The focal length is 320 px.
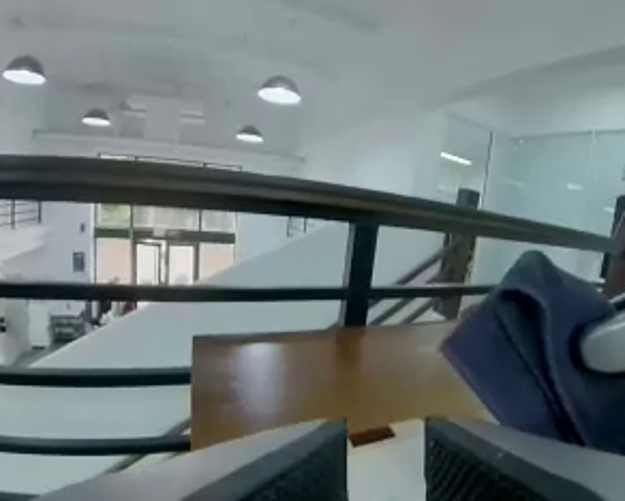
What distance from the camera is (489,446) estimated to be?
0.245ft

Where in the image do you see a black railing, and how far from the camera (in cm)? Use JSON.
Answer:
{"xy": [127, 180], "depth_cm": 53.6}

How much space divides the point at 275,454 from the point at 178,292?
23.63 inches

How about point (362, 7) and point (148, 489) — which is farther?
point (362, 7)

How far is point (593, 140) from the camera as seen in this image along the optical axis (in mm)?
3721

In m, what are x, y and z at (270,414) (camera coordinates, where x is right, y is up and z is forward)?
(-0.056, -0.195, 0.368)

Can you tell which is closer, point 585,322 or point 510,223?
point 585,322

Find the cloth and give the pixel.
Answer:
(544, 354)

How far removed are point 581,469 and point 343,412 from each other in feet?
1.197

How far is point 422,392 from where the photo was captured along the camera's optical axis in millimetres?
435

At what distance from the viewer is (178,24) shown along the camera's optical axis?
4.636 metres

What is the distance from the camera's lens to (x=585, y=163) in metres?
3.881

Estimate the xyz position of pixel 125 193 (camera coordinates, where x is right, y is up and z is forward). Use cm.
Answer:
(-32.6, 9.8, 54.5)

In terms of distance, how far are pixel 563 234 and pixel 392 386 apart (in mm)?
1010

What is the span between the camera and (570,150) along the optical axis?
162.52 inches

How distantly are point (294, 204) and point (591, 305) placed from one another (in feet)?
1.780

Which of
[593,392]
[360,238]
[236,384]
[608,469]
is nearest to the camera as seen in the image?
[608,469]

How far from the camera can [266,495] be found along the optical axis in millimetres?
76

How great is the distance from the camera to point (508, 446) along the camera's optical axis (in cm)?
7.1
